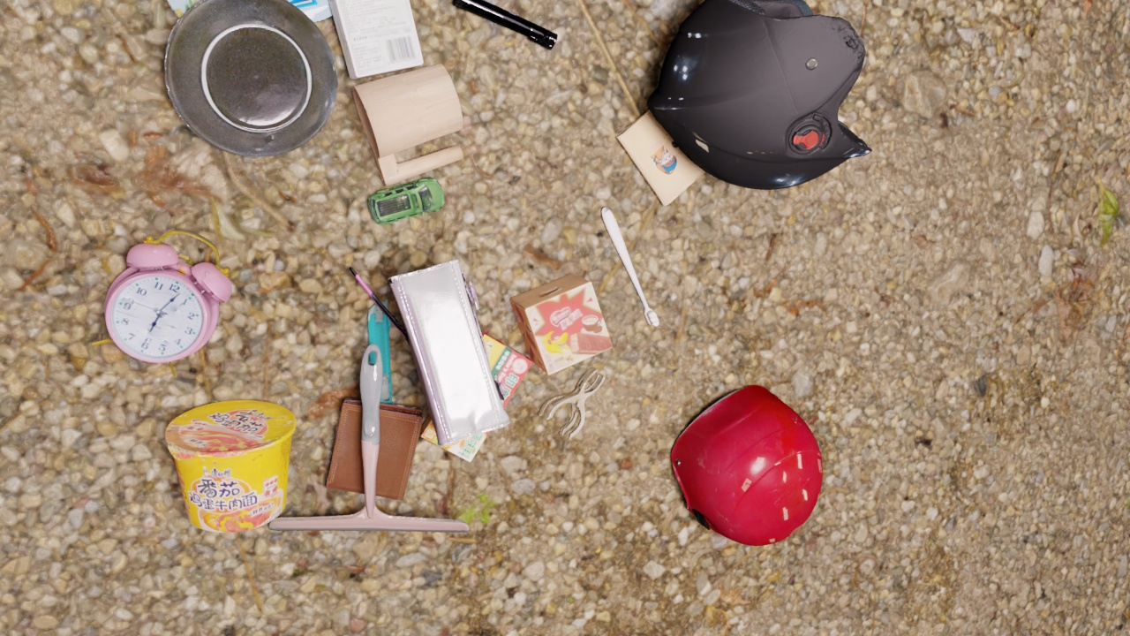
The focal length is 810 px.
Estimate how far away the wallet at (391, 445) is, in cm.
101.4
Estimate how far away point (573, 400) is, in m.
1.08
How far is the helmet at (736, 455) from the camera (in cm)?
114.9
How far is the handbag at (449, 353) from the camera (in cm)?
95.1
